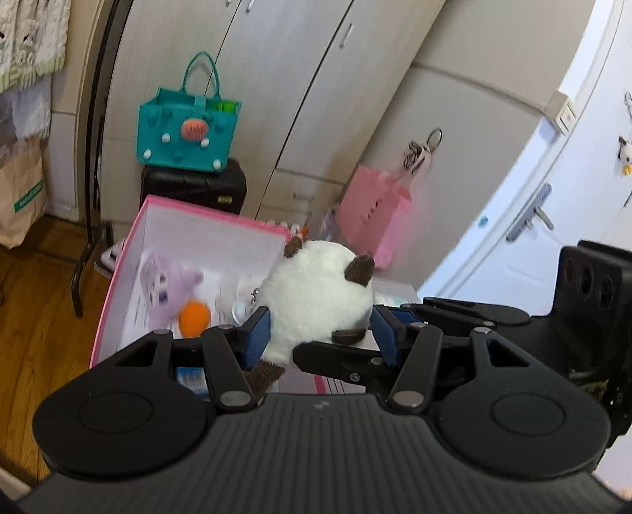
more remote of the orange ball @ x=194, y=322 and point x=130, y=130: point x=130, y=130
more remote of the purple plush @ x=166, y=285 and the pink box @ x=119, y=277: purple plush
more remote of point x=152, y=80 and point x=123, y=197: point x=123, y=197
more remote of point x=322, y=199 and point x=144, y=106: point x=322, y=199
